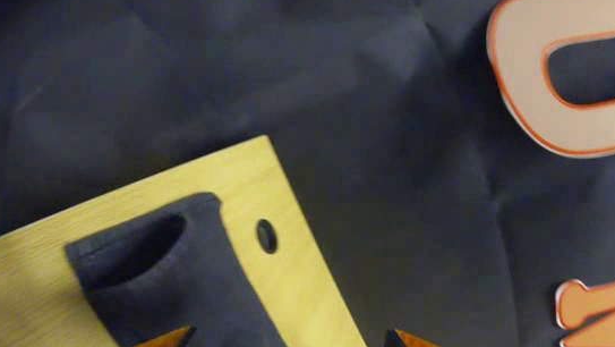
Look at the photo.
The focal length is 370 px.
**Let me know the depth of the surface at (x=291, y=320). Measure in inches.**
19.7 in from the camera.

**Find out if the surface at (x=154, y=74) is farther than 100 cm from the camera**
no

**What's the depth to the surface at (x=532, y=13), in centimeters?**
Estimated at 37.6 cm.

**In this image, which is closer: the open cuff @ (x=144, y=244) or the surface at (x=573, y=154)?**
Closer: the open cuff @ (x=144, y=244)

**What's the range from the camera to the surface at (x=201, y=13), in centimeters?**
Around 50.3 cm.

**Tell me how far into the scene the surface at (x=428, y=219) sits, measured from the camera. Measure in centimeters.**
It's 55.1 cm away.

